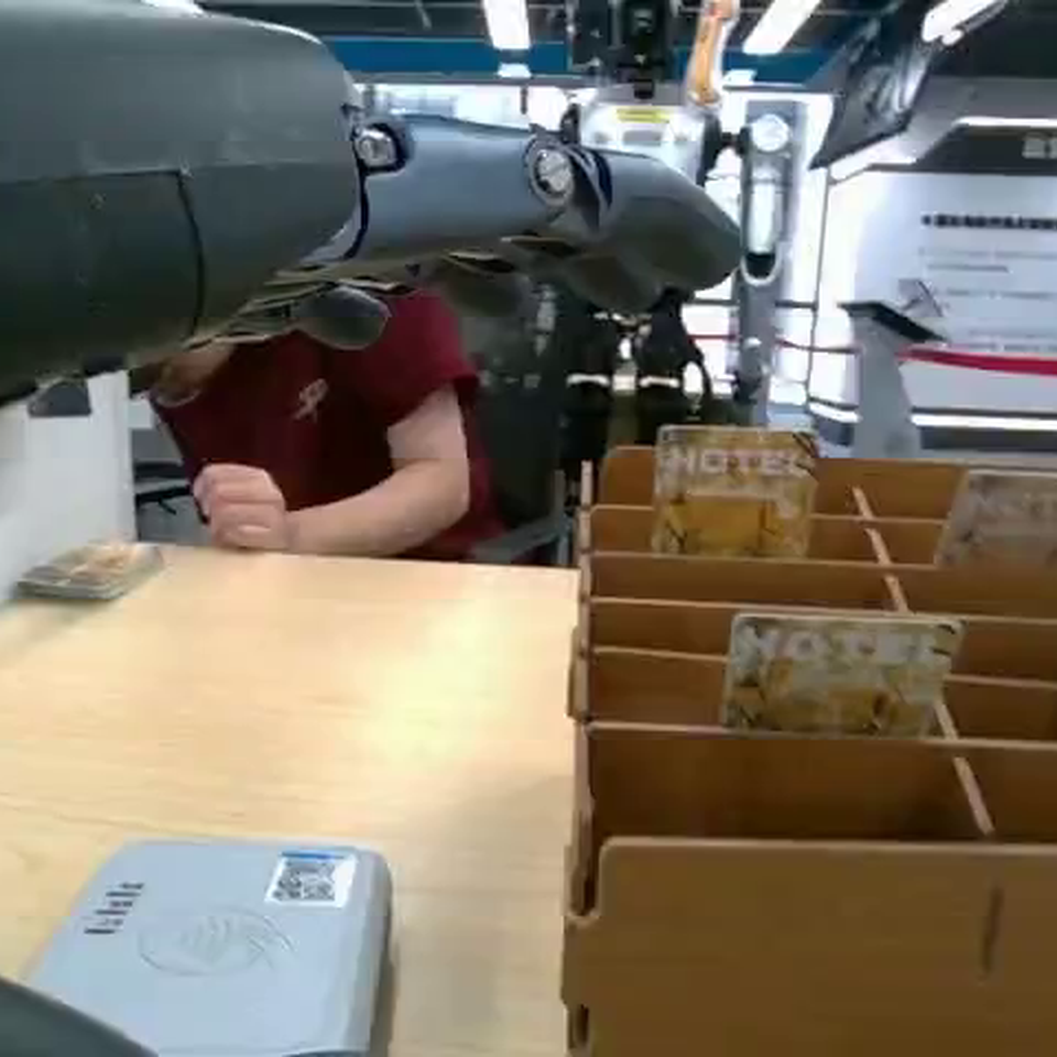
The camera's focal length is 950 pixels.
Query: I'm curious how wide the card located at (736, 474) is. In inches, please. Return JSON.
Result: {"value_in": 2.1}
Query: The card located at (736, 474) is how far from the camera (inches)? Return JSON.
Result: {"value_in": 12.4}
